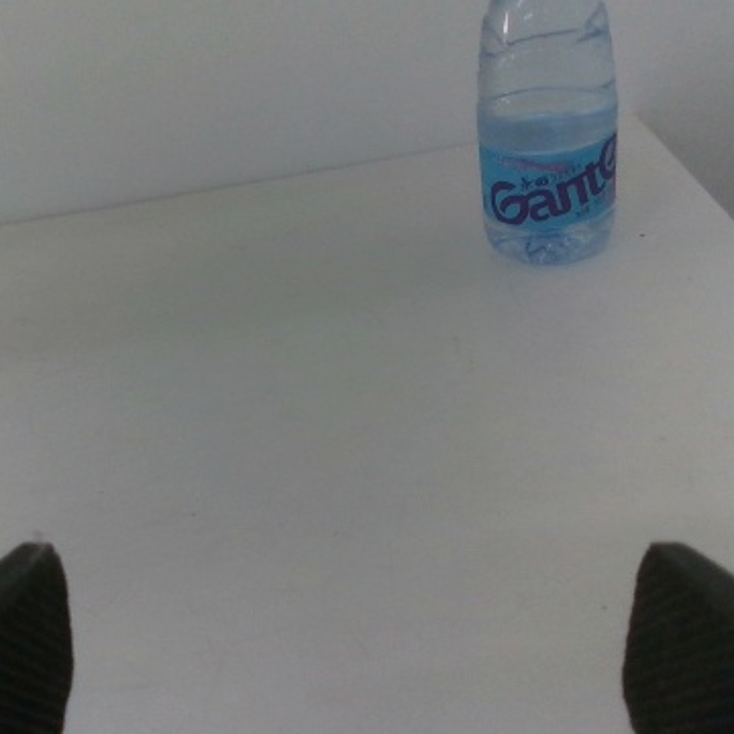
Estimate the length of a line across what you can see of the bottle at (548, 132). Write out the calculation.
Real size ≈ 6.3 cm
Edge pixels: (478, 132), (614, 132)
Size in pixels = 614 - 478 = 136 px
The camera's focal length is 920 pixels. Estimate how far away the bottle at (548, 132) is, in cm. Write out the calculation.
Distance from the camera = focal length × real size / size in pixels = 920 × 6.3 / 136 = 42.6 cm
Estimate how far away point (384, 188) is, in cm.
57.9
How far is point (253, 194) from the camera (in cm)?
60.5
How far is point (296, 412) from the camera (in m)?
0.401
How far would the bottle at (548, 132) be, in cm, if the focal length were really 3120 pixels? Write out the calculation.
Distance from the camera = focal length × real size / size in pixels = 3120 × 6.3 / 136 = 144.5 cm
